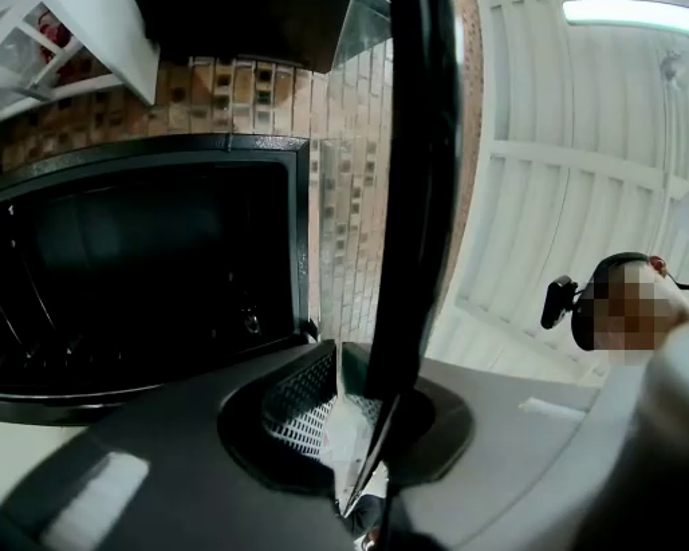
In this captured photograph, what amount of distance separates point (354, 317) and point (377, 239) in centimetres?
42.1

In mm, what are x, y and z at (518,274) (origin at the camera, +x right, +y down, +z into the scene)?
(1410, 29, 1372)

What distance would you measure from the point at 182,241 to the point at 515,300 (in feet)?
6.97

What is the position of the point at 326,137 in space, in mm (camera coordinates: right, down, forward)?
(-57, -447, 563)

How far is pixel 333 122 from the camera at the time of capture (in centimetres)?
54.7

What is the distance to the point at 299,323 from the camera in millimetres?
380

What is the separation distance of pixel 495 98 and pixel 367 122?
1.29 metres

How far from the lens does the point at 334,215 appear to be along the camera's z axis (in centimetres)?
71.7

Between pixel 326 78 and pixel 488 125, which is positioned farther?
pixel 488 125

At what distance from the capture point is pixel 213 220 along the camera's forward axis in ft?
1.44

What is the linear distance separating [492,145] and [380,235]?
49.08 inches

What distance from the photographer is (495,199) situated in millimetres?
1356

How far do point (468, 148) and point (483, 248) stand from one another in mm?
924

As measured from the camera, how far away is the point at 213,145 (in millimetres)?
181

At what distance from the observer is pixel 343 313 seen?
3.247ft

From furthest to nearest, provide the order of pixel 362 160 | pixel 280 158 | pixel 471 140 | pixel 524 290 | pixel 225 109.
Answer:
pixel 524 290 > pixel 471 140 > pixel 362 160 > pixel 225 109 > pixel 280 158

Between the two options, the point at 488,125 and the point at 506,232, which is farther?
the point at 506,232

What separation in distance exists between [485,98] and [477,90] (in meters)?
0.13

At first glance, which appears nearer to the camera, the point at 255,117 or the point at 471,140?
the point at 255,117

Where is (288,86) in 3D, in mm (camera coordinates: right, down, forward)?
(-160, -545, 425)

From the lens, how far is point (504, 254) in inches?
56.32

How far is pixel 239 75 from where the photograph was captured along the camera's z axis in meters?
0.34

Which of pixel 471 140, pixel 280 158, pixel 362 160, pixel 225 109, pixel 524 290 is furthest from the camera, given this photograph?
pixel 524 290
